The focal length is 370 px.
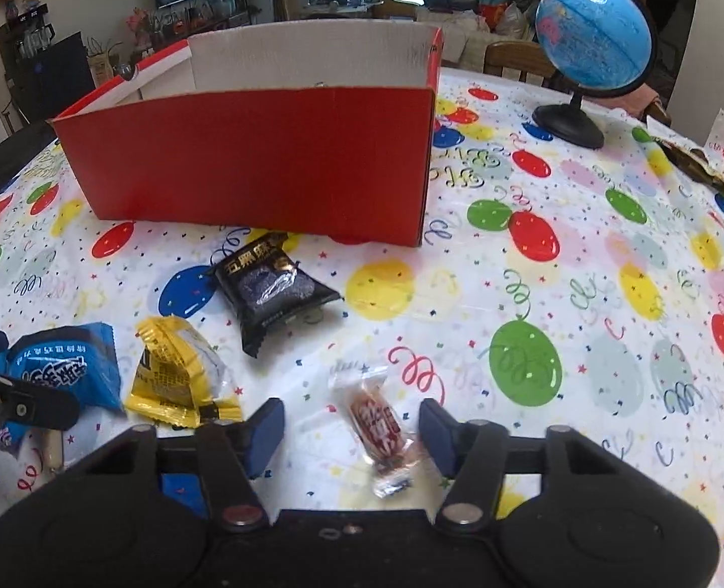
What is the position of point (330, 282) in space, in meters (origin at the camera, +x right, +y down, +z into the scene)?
(-0.018, -0.007, 0.220)

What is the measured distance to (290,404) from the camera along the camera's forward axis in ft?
0.563

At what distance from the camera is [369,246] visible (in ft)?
0.785

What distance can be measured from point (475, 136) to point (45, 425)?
0.406m

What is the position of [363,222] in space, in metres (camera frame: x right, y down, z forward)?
(0.001, -0.044, 0.229)

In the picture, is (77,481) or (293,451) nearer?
(77,481)

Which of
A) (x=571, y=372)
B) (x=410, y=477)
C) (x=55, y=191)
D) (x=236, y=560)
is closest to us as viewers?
(x=236, y=560)

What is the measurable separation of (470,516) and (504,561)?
12mm

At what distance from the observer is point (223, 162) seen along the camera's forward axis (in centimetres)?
20.6

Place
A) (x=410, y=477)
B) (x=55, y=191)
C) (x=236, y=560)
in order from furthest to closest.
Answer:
(x=55, y=191), (x=410, y=477), (x=236, y=560)

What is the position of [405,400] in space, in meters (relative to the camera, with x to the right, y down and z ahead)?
(0.021, 0.050, 0.173)

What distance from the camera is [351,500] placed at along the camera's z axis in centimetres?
14.3

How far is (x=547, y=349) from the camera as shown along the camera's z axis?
0.624 ft

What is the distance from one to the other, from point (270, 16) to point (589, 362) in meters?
5.004

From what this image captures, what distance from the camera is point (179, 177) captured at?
0.221 meters

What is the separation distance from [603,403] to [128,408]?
0.819ft

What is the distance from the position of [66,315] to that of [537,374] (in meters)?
0.307

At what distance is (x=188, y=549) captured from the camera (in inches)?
1.65

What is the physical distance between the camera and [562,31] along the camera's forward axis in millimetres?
270

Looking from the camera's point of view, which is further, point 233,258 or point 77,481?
point 233,258

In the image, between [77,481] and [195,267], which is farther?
[195,267]

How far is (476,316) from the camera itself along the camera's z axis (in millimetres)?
204

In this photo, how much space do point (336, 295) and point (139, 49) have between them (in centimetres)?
341.4
